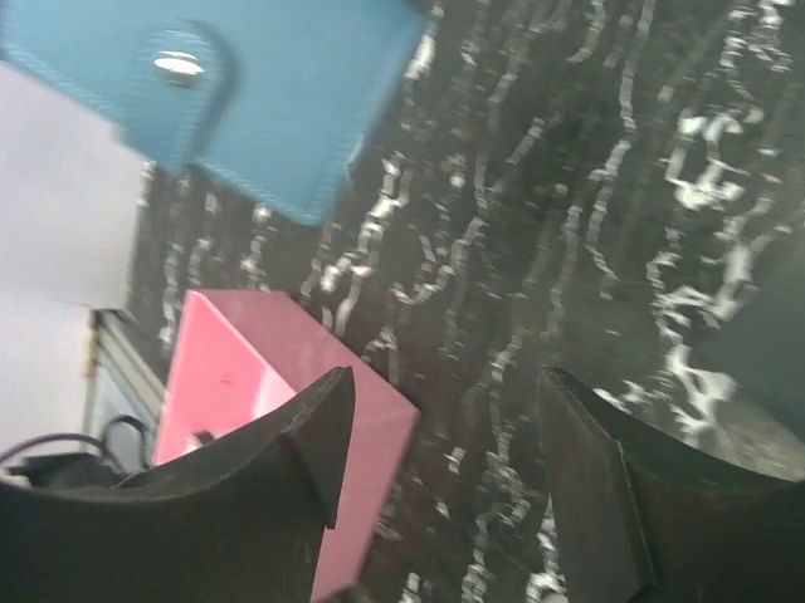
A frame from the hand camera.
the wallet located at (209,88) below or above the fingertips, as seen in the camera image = above
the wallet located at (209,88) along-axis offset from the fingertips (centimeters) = 5.8
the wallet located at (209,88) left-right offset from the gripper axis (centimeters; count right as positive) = -5.7
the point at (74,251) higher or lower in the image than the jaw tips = higher
